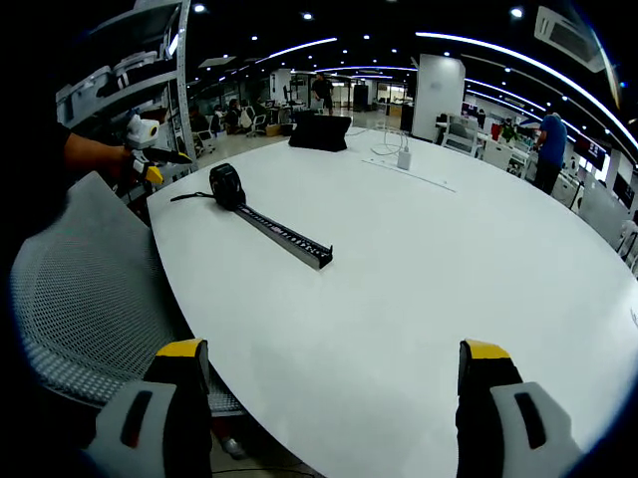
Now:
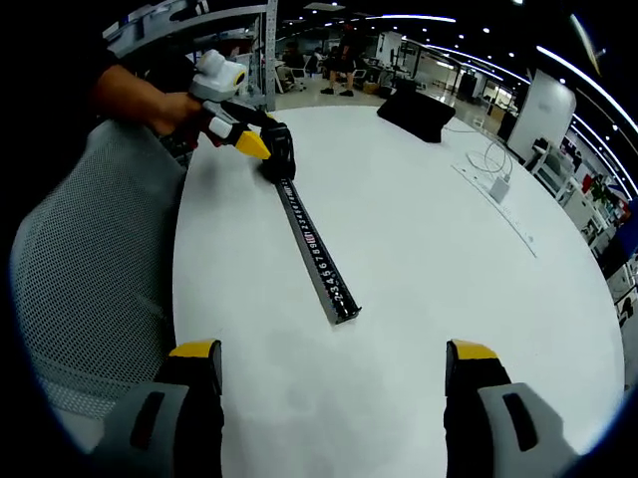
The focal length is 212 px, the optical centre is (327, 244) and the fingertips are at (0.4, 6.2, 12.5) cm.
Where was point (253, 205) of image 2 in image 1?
[222, 229]
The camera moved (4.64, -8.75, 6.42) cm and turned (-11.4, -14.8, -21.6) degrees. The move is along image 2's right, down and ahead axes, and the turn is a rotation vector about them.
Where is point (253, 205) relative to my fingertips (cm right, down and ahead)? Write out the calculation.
In image 1: (222, 229)
Lens distortion: too large to triangulate
Estimated depth ≈ 28.9 cm
Right of the camera ≈ -10.6 cm
Down from the camera ≈ -5.7 cm
Offset = (right, down, depth) − fingertips = (-10.6, -5.7, 28.9) − (0.4, 6.2, 12.5) = (-11.0, -11.9, 16.4) cm
Would the fingertips close on that exact spot? no
